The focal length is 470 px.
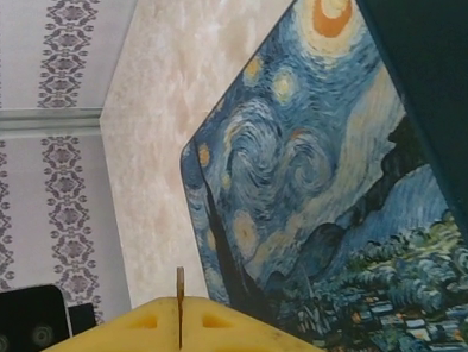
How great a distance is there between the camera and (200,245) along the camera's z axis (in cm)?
27.9

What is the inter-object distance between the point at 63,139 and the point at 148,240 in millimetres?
352

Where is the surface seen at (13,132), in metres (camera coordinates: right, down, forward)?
(-0.404, -0.079, 0.814)

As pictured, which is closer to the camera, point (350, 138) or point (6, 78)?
point (350, 138)

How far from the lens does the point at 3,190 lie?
2.539ft

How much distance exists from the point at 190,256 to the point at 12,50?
1.419ft

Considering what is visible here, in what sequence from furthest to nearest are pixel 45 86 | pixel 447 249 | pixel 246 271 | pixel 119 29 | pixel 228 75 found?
pixel 45 86 > pixel 119 29 > pixel 228 75 > pixel 246 271 > pixel 447 249

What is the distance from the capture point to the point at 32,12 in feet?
1.985

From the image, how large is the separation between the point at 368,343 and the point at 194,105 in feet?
1.074

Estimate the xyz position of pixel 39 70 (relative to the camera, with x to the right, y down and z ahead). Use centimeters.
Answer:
(-31.7, -17.2, 72.5)

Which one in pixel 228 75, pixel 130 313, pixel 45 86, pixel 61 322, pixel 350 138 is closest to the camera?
pixel 130 313

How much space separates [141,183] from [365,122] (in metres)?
0.506

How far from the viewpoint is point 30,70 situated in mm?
719

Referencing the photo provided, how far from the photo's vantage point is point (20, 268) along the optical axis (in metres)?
0.739

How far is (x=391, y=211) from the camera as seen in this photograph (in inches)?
5.81

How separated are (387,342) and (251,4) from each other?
26.5 cm

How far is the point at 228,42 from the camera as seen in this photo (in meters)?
0.382

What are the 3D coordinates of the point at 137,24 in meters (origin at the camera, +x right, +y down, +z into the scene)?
(-0.127, -0.199, 0.593)

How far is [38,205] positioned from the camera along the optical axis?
791 mm

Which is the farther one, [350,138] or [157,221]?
[157,221]

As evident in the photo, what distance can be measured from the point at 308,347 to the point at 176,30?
448 millimetres

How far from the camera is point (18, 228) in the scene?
0.762 meters

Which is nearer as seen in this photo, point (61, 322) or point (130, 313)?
point (130, 313)
